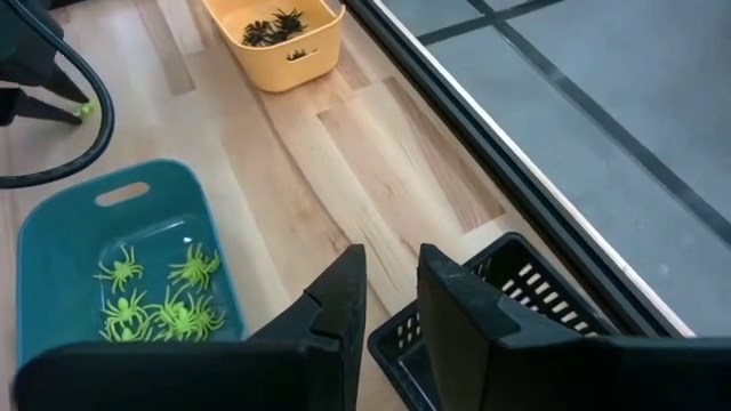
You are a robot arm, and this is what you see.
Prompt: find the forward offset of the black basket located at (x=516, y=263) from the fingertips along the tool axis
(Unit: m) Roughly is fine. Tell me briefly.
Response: 0.10 meters more.

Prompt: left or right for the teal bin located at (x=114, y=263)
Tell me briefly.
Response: Left, no doubt.

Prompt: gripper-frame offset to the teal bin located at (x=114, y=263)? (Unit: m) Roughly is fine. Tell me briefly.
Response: You'd move 0.19 meters left, 0.08 meters down and 0.13 meters forward.

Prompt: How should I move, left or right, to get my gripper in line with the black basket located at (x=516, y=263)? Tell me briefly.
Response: Right.

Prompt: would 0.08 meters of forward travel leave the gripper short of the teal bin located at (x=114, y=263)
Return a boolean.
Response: true

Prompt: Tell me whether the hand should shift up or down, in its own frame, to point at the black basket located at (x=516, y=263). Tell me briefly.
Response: Move the gripper down.

